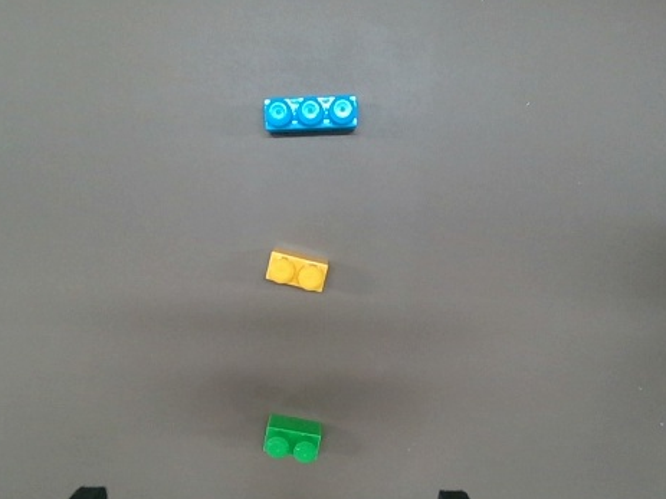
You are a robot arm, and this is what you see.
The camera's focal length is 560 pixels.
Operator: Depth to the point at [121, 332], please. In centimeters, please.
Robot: 63.8 centimeters.
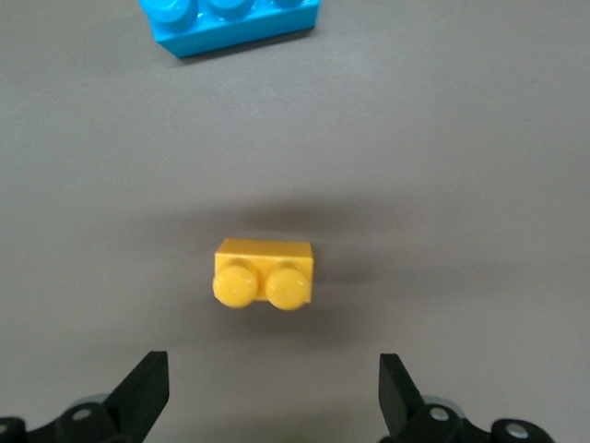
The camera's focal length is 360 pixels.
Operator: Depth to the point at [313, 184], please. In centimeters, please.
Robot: 25.1 centimeters.
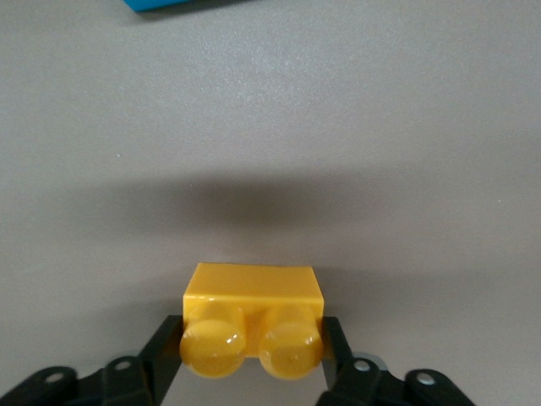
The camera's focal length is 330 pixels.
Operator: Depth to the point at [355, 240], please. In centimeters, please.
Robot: 17.6 centimeters.
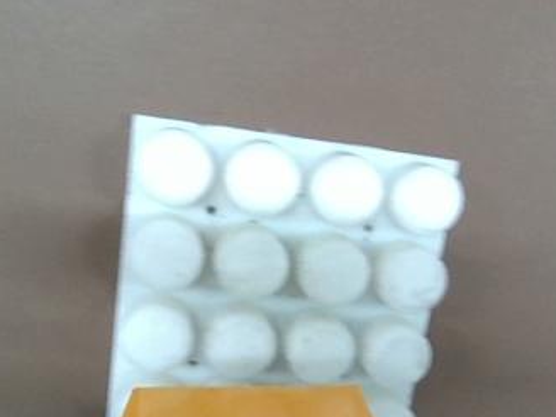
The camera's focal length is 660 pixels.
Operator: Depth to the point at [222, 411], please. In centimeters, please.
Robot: 16.1 centimeters.
